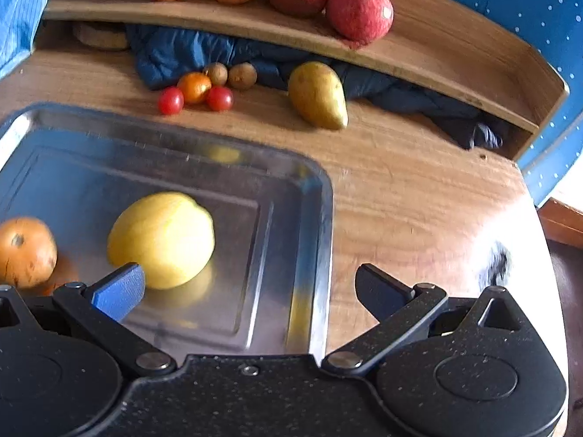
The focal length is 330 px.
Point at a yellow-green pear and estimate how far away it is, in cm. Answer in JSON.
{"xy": [318, 96], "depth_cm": 28.0}
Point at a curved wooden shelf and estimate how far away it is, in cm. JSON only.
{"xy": [420, 48], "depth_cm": 32.4}
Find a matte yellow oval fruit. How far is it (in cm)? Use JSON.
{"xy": [163, 239], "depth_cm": 17.0}
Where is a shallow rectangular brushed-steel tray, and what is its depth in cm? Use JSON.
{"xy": [289, 166], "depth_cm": 26.3}
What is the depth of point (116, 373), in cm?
4.9
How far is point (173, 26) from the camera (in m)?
0.300
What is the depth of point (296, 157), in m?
0.264
